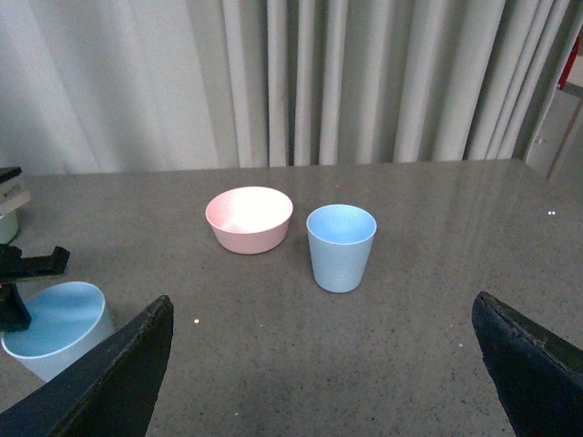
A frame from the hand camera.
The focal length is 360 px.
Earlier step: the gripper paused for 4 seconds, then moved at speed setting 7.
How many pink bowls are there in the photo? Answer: There is one pink bowl.
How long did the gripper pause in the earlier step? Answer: 4 seconds
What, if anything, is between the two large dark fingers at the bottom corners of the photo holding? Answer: The two large fingers are spread apart and are not holding anything.
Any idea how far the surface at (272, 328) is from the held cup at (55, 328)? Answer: 8.1 in
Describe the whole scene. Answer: A dark gray-brown table holds a pink bowl and a blue cup near the middle, with pale curtains behind it. At the left, part of a black gripper is at a tipped pale blue cup, and a pale greenish object is partly visible behind it. Two dark gripper fingers reach in from the lower left and lower right.
